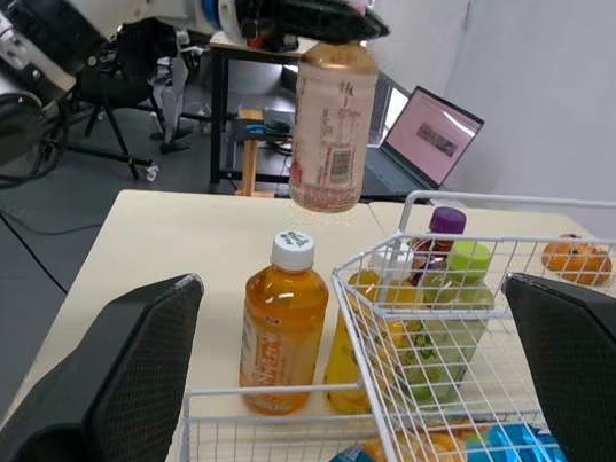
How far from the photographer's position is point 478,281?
14.31 inches

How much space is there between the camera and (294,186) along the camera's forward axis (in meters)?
0.406

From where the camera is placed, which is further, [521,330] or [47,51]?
[47,51]

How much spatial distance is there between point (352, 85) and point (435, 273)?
0.161 m

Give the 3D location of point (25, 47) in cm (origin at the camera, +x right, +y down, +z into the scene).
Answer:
(-19.7, -12.8, 31.9)

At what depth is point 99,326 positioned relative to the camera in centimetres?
7.1

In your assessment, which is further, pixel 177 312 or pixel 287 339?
pixel 287 339

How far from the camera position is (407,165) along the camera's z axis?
1124 millimetres

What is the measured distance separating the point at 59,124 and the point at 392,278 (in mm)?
299

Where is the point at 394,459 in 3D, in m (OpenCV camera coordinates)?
(0.030, 0.080, 0.153)

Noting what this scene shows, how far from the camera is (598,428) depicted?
6.8 cm

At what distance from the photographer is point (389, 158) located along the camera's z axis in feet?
3.856

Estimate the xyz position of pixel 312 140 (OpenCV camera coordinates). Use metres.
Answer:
(0.004, -0.075, 0.376)

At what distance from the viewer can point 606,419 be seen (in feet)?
0.218

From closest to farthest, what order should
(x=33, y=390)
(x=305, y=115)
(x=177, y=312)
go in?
(x=33, y=390), (x=177, y=312), (x=305, y=115)

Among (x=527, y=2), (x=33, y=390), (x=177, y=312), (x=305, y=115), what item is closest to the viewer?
(x=33, y=390)

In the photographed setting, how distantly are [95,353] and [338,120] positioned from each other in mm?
322

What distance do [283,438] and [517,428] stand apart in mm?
183

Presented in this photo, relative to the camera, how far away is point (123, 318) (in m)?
0.072

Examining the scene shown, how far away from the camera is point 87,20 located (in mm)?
323

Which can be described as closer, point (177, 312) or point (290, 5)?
point (177, 312)

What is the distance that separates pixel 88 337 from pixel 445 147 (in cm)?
107.1

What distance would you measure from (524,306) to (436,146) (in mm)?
1042
